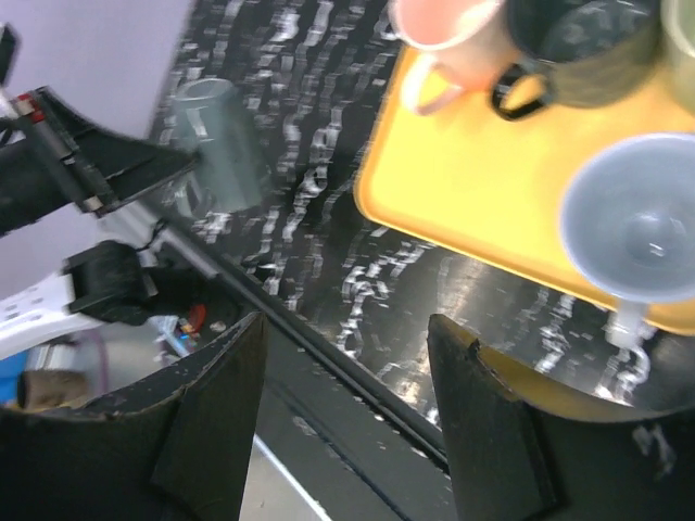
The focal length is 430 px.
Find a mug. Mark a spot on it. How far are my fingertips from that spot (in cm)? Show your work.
Where the fingertips would meet: at (346, 320), depth ≈ 14.9 cm
Mug: at (597, 75), depth ≈ 26.1 cm
Forward = object depth − fingertip depth = 26.1 − 14.9 = 11.2 cm
Right of the fingertips ≈ 15.4 cm
Down from the fingertips ≈ -13.7 cm
Straight-line distance = √(forward² + right² + down²) = √(11.2² + 15.4² + (-13.7)²) = 23.5 cm
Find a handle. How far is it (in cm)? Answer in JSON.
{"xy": [426, 64], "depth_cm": 31.1}
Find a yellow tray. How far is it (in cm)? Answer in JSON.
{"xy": [471, 181], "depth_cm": 36.4}
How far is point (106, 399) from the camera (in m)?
0.075
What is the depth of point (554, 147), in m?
0.328
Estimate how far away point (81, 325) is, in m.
0.459
